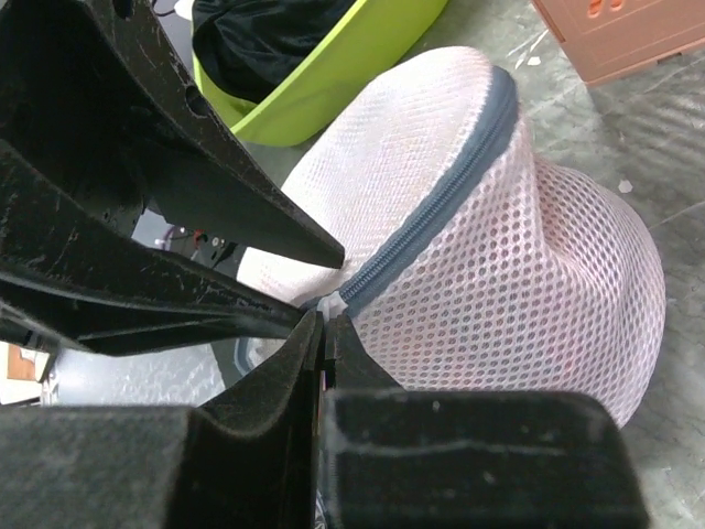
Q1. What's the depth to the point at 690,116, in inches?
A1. approx. 9.7 in

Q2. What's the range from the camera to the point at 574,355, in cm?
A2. approx. 17.4 cm

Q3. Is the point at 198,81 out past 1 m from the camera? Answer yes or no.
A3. no

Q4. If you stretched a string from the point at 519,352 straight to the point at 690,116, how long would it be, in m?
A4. approx. 0.178 m

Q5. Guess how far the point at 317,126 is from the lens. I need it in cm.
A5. approx. 44.1 cm

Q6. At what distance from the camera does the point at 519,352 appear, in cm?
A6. approx. 16.6 cm

